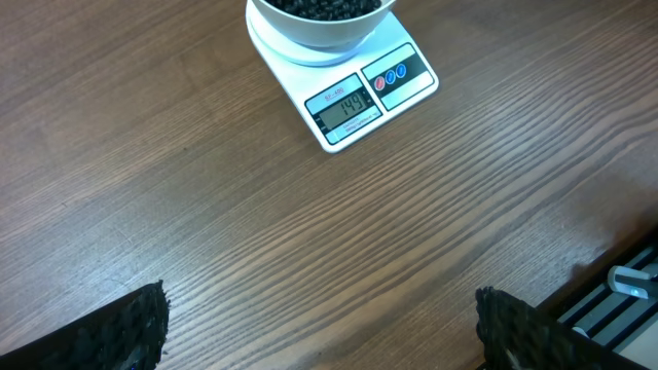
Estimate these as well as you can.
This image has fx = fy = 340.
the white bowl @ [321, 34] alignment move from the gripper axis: 0.8 centimeters to the left, 6.3 centimeters up
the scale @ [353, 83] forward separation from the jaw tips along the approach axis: 29.5 centimeters
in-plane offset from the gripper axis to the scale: 2.4 centimeters to the right, 1.4 centimeters up
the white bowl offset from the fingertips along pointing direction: 25.2 centimeters
